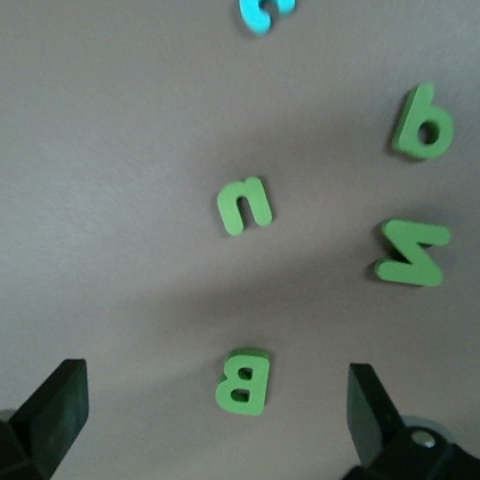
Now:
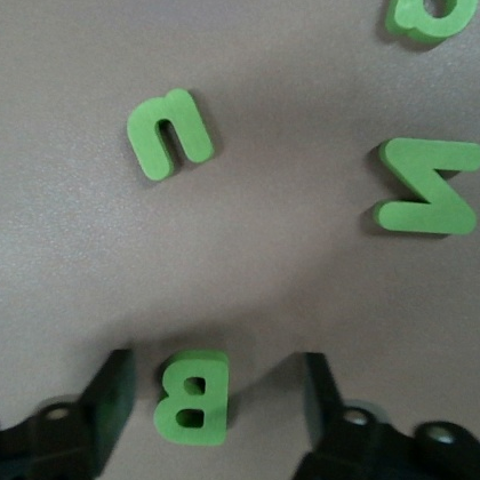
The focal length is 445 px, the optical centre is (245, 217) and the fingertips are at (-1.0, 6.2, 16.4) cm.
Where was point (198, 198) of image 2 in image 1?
[257, 248]
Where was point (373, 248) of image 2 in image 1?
[372, 290]
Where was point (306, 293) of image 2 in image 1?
[325, 316]
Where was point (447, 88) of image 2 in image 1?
[428, 190]
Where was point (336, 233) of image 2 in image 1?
[348, 278]
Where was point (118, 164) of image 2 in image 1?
[208, 221]
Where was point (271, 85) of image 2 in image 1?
[313, 177]
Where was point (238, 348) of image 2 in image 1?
[276, 349]
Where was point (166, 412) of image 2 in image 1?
[224, 390]
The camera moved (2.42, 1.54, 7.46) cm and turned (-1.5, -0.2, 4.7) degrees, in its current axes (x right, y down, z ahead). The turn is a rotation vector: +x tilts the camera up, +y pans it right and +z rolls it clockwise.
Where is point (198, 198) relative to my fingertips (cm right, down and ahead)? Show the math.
Match in image 1: (257, 248)
Lens distortion: small
Without the rotation = (257, 248) rotated by (1.5, 0.2, -4.7) degrees = (261, 235)
Disparity in x = 261 - 198 = 63 px
Pixels from centre = 261 - 245 = 16 px
Depth = (focal length * move right - pixels from centre * move ahead) / disparity = (445 * 2.42 - 16 * 7.46) / 63 = (1076.9 - 119.36) / 63 = 957.54 / 63 = 15.2 cm
Right of the camera = (x - centre x) * depth / focal length = (198 - 245) * 15.2 / 445 = -1.6 cm
Down from the camera = (y - centre y) * depth / focal length = (198 - 217) * 15.2 / 445 = -0.6 cm
From the fingertips = (right, down, depth) - fingertips = (-1.6, -0.6, 15.2) - (-1.0, 6.2, 16.4) = (-0.6, -6.8, -1.2) cm
Would closing now pinch that exact spot? no
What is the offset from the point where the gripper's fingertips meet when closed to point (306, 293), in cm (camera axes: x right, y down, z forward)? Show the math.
Match in image 1: (325, 316)
Lens distortion: small
Without the rotation = (325, 316) rotated by (1.5, 0.2, -4.7) degrees = (334, 297)
Disparity in x = 334 - 306 = 28 px
Pixels from centre = 334 - 245 = 89 px
Depth = (focal length * move right - pixels from centre * move ahead) / disparity = (445 * 2.42 - 89 * 7.46) / 28 = (1076.9 - 663.94) / 28 = 412.96 / 28 = 14.7 cm
Right of the camera = (x - centre x) * depth / focal length = (306 - 245) * 14.7 / 445 = 2.0 cm
Down from the camera = (y - centre y) * depth / focal length = (293 - 217) * 14.7 / 445 = 2.5 cm
From the fingertips = (right, down, depth) - fingertips = (2.0, 2.5, 14.7) - (-1.0, 6.2, 16.4) = (3.0, -3.7, -1.7) cm
Would closing now pinch that exact spot? no
